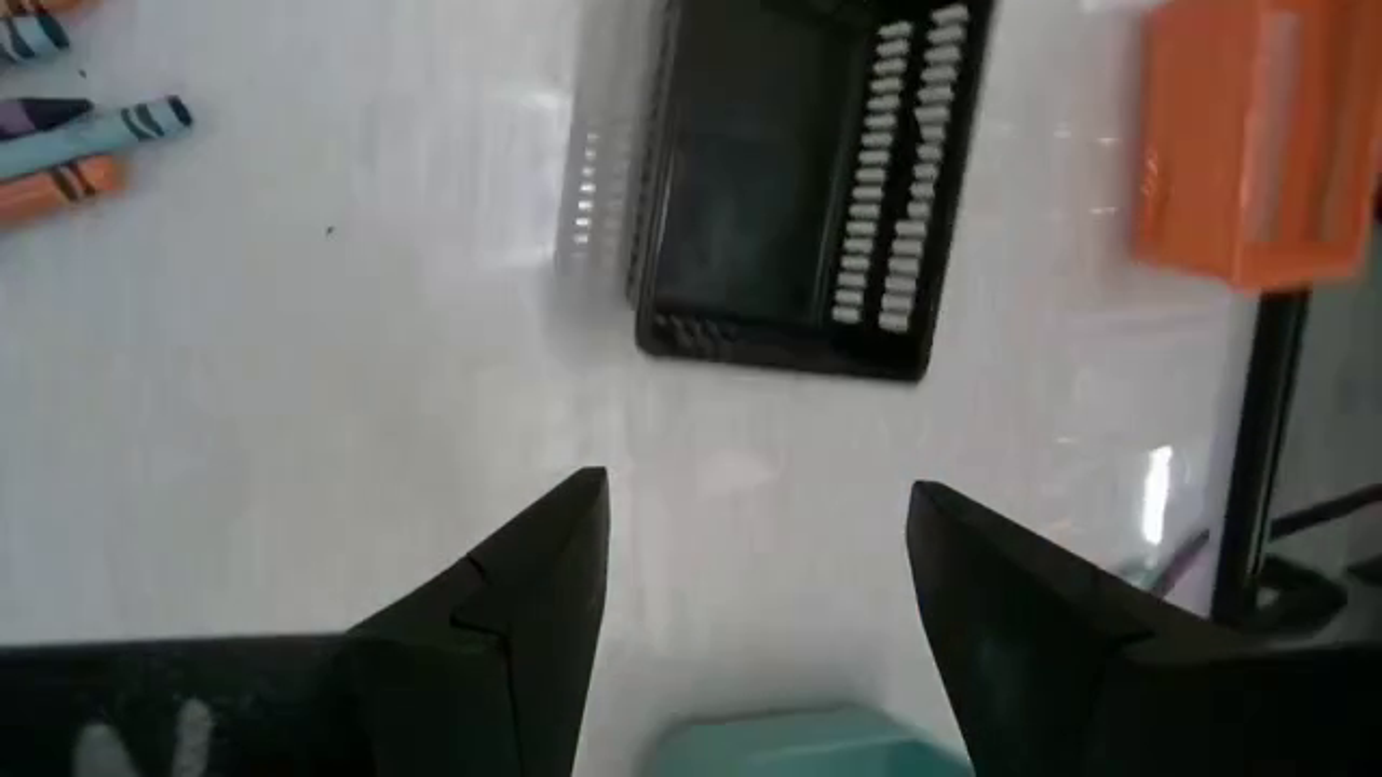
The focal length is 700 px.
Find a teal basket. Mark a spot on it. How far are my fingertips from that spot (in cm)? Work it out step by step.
Where the fingertips would meet: at (762, 511), depth ≈ 10.9 cm
Teal basket: at (836, 743), depth ≈ 29.1 cm
Ahead = object depth - fingertip depth = 29.1 - 10.9 = 18.2 cm
Right of the fingertips ≈ 4.9 cm
Down from the fingertips ≈ 12.8 cm
Straight-line distance = sqrt(ahead^2 + right^2 + down^2) = sqrt(18.2^2 + 4.9^2 + 12.8^2) = 22.8 cm
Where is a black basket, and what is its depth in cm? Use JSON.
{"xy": [784, 173], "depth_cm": 27.2}
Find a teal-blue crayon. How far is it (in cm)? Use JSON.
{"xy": [156, 119], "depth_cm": 18.6}
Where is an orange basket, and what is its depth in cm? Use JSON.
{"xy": [1303, 169], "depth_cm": 37.0}
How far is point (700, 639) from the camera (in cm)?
30.0
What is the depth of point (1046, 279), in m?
0.349
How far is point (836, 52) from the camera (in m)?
0.272
